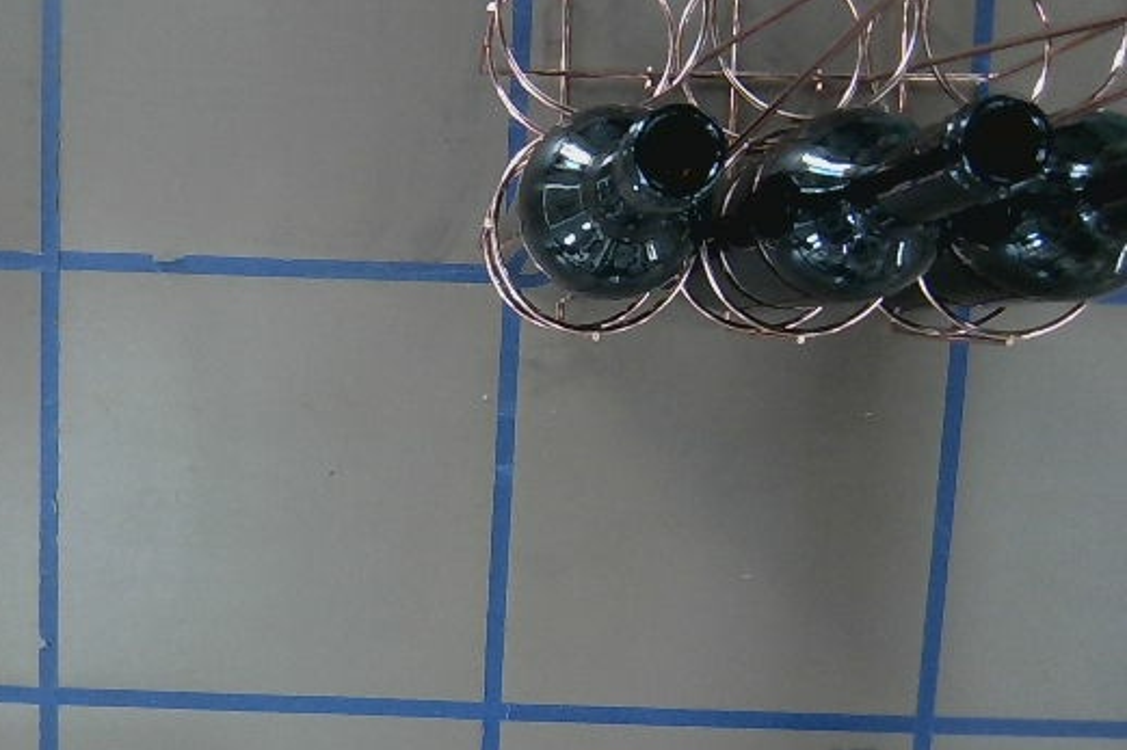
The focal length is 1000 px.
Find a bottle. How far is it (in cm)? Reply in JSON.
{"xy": [639, 156], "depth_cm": 27.1}
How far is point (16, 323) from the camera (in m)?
0.531
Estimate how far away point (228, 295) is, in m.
0.529
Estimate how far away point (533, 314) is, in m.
0.443
